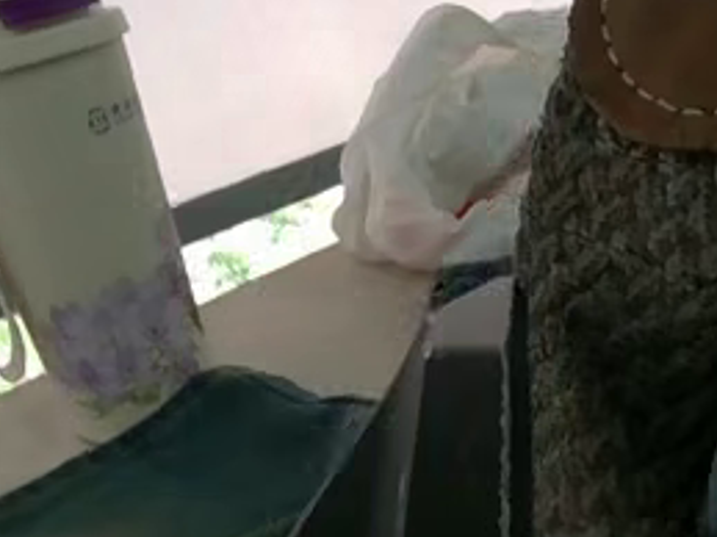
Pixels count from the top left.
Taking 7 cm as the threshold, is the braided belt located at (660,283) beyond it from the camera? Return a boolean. true
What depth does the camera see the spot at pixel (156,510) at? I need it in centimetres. 40.9 cm
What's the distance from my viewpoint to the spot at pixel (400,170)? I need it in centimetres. 57.7 cm
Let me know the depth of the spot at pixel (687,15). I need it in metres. 0.087 m
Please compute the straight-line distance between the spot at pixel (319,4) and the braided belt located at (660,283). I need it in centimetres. 77.1 cm
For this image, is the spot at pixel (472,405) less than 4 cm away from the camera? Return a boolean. false
